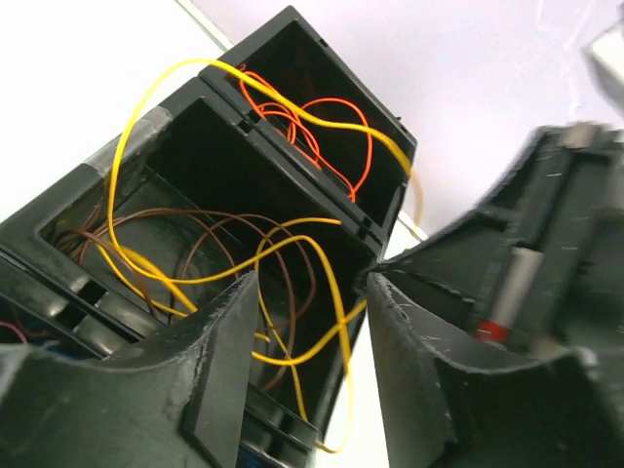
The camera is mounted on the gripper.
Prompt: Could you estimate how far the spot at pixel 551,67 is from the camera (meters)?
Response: Estimated at 0.317 m.

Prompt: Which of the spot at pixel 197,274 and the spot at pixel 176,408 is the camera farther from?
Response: Looks like the spot at pixel 197,274.

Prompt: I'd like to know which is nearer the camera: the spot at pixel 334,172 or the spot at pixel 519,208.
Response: The spot at pixel 519,208, by the look of it.

